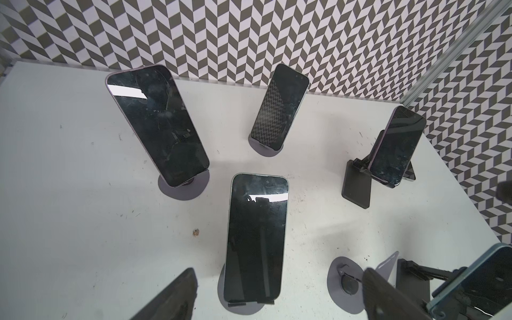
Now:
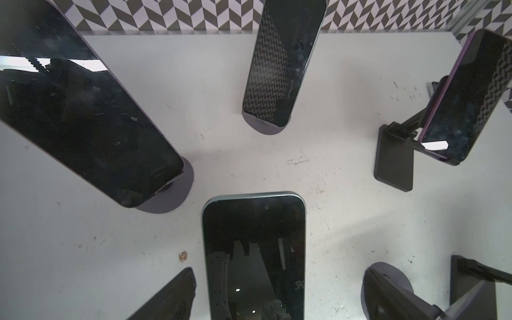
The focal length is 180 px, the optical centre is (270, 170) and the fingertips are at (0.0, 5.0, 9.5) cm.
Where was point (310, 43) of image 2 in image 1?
[298, 100]
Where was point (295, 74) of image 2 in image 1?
[288, 117]
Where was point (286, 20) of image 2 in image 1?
[284, 87]
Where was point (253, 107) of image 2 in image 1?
[259, 136]
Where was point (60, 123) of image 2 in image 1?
[152, 127]
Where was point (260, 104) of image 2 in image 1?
[263, 134]
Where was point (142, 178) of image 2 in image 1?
[183, 167]
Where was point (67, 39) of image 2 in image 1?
[168, 85]
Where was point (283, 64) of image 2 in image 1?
[281, 111]
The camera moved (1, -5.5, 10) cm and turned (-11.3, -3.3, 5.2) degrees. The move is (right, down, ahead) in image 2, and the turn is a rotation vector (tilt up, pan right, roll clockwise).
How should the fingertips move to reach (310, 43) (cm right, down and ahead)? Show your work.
Same point in image 1: (298, 100)
Lens distortion: small
Corrected for the turn = (298, 100) rotated by (11.3, 3.3, -5.2) degrees = (303, 51)
Parallax in y = 51 - 43 = 8 px, too small to triangulate
Depth ≈ 22.6 cm
Right of the camera ≈ 5.0 cm
Down from the camera ≈ -15.1 cm
From the fingertips = (right, down, depth) - fingertips = (5.0, -15.1, 22.6) - (0.0, 5.0, 9.5) = (5.0, -20.1, 13.1) cm
Would the fingertips close on that exact spot? no
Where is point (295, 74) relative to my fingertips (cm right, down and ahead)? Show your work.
Same point in image 1: (288, 117)
Lens distortion: small
Corrected for the turn = (288, 117) rotated by (11.3, 3.3, -5.2) degrees = (293, 73)
Parallax in x = 293 - 295 = -2 px, too small to triangulate
Depth ≈ 24.4 cm
Right of the camera ≈ 3.4 cm
Down from the camera ≈ -12.3 cm
From the fingertips = (right, down, depth) - fingertips = (3.4, -12.3, 24.4) - (0.0, 5.0, 9.5) = (3.4, -17.3, 14.9) cm
Would the fingertips close on that exact spot? no
